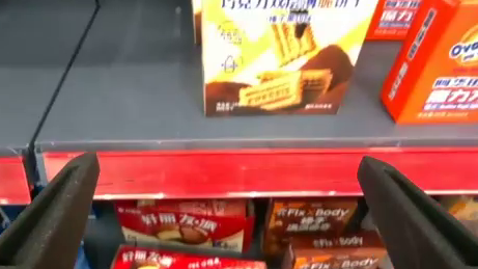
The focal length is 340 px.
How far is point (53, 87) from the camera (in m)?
0.34
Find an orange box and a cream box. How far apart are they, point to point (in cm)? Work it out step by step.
Orange box: at (462, 50), depth ≈ 24.9 cm
Cream box: at (280, 39), depth ≈ 25.9 cm
Offset in the image plane ≈ 13.4 cm
Depth offset = 25.9 - 24.9 = 1.0 cm
Total distance = sqrt(offset in the image plane^2 + depth offset^2) = sqrt(13.4^2 + 1.0^2) = 13.4 cm
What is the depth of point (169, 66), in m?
0.36
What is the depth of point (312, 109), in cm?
30.1
